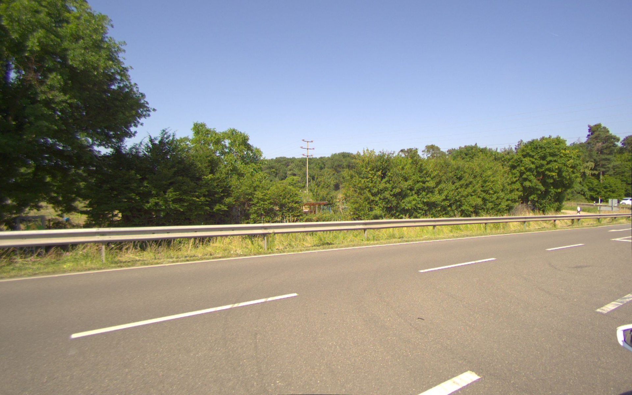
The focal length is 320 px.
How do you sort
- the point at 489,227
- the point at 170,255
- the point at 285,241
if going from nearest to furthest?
the point at 170,255 < the point at 285,241 < the point at 489,227

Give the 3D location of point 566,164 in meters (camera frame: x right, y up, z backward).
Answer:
(30.32, 4.16, -39.58)

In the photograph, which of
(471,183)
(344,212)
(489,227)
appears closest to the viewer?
(489,227)

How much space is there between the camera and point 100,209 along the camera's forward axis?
599 inches

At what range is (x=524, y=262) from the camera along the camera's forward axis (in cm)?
780

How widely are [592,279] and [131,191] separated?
16.3 metres

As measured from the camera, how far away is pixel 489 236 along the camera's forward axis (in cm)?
1327

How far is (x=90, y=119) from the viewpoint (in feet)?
45.0

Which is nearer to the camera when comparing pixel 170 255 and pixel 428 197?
pixel 170 255

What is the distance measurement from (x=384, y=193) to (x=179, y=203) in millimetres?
14352

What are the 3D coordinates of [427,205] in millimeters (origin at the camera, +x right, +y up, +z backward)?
(9516, -501, -28225)

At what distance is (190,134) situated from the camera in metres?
24.8

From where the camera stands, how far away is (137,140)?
16973mm

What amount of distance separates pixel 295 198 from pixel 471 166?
19.7 meters

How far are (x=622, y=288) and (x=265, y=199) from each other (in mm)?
16950

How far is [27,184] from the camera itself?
592 inches

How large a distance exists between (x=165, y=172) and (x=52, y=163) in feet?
24.3

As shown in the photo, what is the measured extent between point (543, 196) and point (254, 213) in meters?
37.6

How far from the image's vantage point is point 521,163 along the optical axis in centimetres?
3909

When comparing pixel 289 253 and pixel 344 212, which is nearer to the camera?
pixel 289 253

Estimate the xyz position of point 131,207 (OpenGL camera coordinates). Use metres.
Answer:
(-9.21, -0.38, -15.99)

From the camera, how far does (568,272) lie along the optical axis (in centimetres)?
680

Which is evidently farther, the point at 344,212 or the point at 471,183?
the point at 471,183
